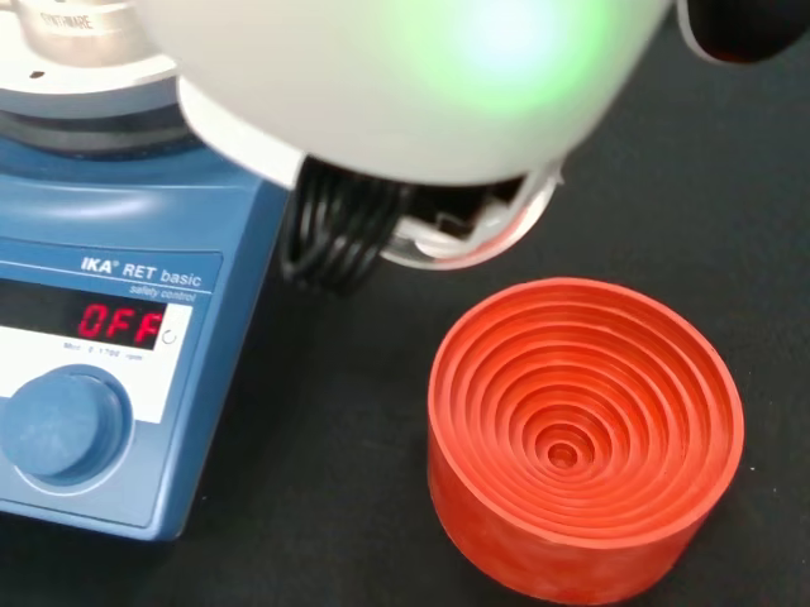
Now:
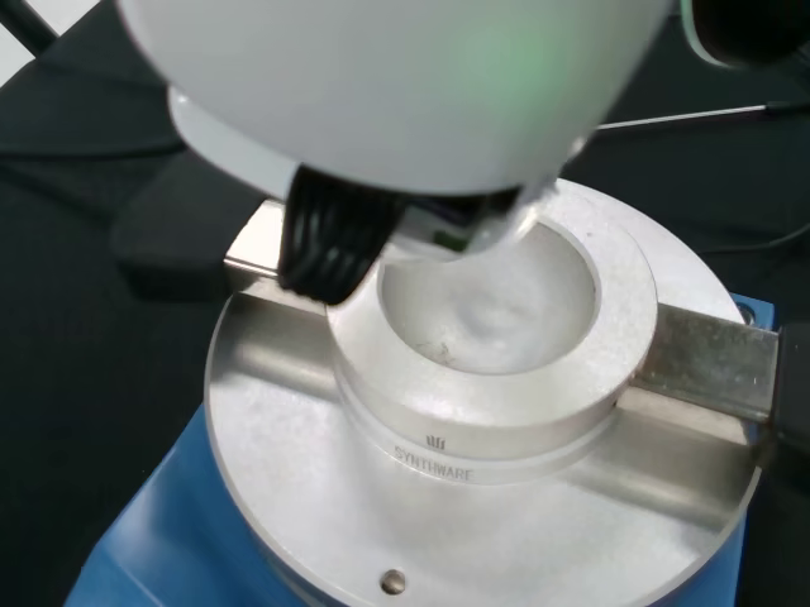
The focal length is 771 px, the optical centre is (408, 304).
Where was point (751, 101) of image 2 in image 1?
out of view
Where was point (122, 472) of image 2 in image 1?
out of view
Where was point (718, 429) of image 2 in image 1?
out of view
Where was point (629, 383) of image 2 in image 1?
out of view
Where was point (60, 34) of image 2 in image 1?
out of view
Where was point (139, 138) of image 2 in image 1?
out of view
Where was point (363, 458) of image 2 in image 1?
[27, 32]
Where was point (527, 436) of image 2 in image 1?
out of view
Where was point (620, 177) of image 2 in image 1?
out of view
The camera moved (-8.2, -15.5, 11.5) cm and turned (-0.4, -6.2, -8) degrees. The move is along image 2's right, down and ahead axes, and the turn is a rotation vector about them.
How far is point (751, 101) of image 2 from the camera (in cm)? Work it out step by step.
In image 1: out of view, so can't triangulate
Estimated depth: about 41.2 cm
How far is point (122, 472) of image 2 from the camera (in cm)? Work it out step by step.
In image 1: out of view, so can't triangulate
Estimated depth: about 28.4 cm
